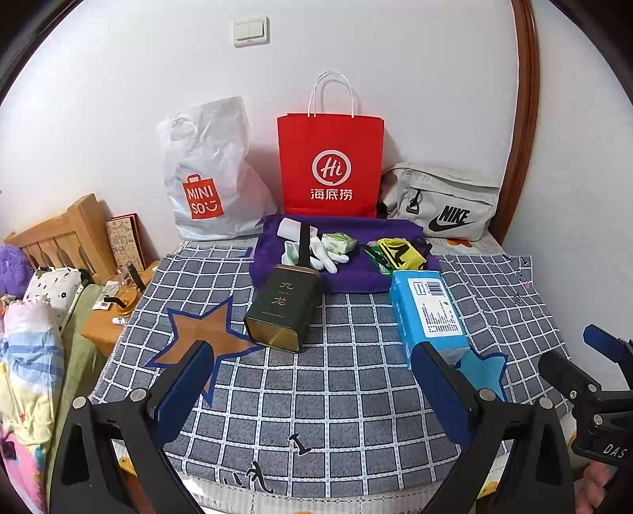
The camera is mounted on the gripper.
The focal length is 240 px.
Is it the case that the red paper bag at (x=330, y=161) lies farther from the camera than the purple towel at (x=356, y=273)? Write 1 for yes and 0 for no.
1
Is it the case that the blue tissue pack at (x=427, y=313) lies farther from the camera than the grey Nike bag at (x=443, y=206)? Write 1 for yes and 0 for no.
0
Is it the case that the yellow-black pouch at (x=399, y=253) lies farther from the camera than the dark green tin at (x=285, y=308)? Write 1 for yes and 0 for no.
1
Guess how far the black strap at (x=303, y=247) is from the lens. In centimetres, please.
46.0
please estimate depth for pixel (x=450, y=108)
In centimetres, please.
47.1
